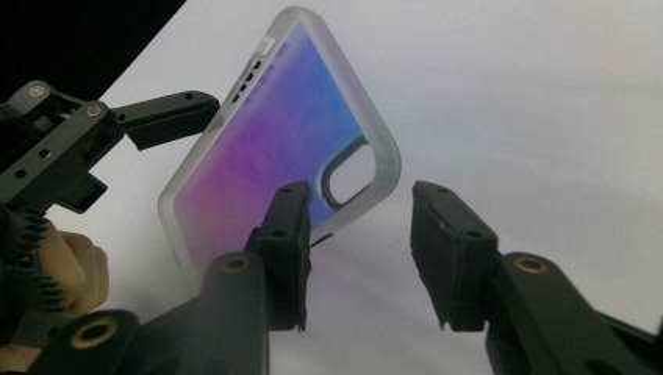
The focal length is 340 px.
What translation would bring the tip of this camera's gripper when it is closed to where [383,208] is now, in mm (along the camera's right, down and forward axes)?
(23, 7, 93)

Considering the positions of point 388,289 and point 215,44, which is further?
point 215,44

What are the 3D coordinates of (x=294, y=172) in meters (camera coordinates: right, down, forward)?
(-0.014, -0.005, 0.129)

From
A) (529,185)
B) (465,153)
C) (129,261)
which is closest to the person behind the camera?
(529,185)

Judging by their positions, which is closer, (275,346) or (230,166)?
(230,166)

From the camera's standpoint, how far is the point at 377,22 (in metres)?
0.279

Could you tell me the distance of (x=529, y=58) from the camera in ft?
0.699

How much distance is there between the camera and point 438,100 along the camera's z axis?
224 millimetres

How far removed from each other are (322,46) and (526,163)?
13.5 cm

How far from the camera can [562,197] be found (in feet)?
0.564

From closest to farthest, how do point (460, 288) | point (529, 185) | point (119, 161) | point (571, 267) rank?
point (460, 288) → point (571, 267) → point (529, 185) → point (119, 161)

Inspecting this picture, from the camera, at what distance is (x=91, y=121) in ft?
0.430

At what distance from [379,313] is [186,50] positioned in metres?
0.343

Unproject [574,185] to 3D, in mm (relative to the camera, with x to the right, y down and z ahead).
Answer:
(125, -1, 172)

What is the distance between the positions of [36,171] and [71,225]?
0.239 m

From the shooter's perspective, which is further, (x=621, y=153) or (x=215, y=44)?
(x=215, y=44)

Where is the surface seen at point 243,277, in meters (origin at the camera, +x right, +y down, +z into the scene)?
(-0.016, 0.017, 0.063)

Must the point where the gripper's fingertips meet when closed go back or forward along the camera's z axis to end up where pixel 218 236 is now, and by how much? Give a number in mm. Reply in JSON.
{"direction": "forward", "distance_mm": 54}

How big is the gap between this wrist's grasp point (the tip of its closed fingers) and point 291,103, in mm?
46

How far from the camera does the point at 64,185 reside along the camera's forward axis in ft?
0.428

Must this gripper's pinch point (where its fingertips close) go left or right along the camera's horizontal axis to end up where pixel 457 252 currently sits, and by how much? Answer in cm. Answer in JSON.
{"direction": "right", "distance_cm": 1.8}

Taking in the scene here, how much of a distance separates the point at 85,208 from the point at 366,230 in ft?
0.466

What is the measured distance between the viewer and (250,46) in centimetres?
33.0

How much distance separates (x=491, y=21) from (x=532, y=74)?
56mm

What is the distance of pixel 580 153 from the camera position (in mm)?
178

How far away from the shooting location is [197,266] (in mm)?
181

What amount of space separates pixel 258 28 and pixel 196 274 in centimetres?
25.8
